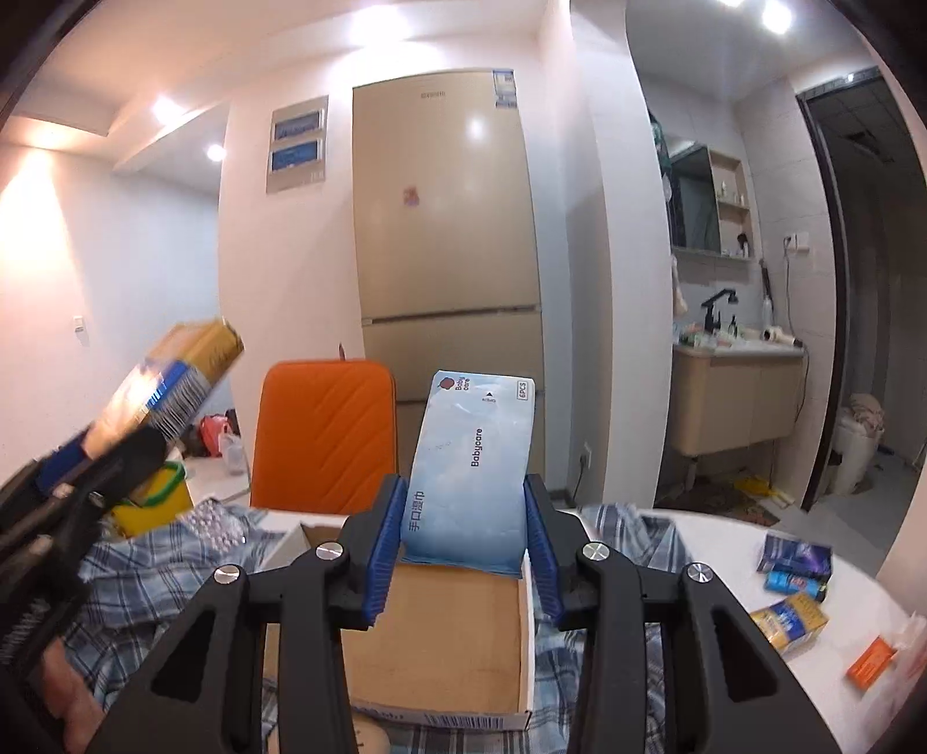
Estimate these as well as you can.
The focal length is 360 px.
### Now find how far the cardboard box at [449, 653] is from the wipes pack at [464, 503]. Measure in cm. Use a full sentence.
The actual distance between the wipes pack at [464, 503] and the cardboard box at [449, 653] is close to 21.3 cm.

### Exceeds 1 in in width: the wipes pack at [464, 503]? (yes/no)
yes

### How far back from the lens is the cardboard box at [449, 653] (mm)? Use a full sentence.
The depth of the cardboard box at [449, 653] is 230 mm.

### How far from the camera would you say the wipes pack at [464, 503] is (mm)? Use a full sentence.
The camera is separated from the wipes pack at [464, 503] by 109 mm.

